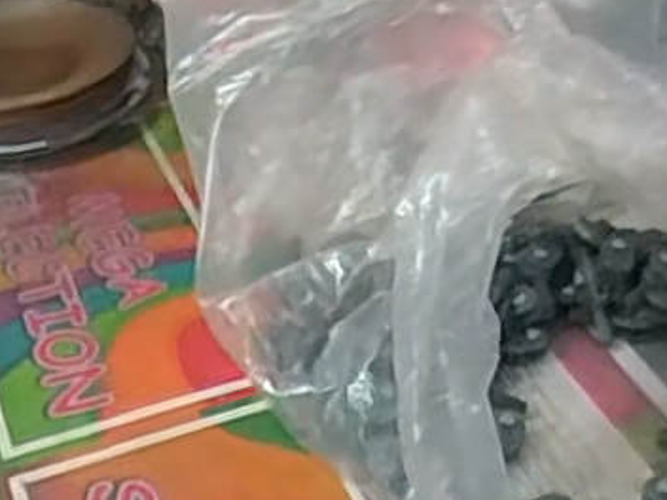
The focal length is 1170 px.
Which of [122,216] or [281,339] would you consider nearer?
[281,339]

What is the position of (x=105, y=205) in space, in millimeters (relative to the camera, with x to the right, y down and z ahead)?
(-105, -20, 564)

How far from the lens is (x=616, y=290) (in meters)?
0.473

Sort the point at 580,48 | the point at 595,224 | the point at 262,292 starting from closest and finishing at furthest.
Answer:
1. the point at 580,48
2. the point at 262,292
3. the point at 595,224

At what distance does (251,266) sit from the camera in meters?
0.491

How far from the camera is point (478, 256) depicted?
1.279ft

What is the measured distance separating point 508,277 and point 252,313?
0.109m

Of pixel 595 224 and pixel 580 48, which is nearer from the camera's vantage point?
pixel 580 48

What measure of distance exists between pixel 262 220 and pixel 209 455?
110mm

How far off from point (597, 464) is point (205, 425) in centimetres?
14.5

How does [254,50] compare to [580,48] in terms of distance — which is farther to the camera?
[254,50]

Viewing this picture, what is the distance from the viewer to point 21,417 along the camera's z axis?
447 millimetres

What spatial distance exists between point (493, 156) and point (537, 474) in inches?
4.53

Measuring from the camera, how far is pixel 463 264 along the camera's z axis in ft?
1.270

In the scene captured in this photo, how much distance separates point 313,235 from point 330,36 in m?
0.082

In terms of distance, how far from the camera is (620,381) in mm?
448

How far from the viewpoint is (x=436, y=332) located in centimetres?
36.6

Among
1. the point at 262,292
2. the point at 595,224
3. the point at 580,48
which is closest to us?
the point at 580,48

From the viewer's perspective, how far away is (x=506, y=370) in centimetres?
45.2

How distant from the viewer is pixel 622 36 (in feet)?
1.711

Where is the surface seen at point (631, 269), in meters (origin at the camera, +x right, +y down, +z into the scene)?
(0.126, 0.008, 0.482)

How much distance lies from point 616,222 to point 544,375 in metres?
0.096

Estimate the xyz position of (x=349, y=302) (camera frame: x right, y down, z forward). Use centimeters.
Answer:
(0.7, 2.0, 43.8)
